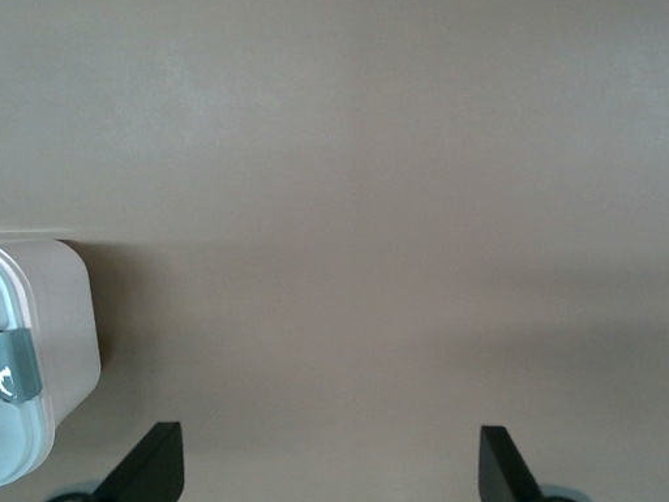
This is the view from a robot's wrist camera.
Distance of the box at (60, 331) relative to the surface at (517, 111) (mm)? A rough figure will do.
518 mm.
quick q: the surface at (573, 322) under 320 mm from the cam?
No.
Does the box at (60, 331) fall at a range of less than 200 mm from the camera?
No.
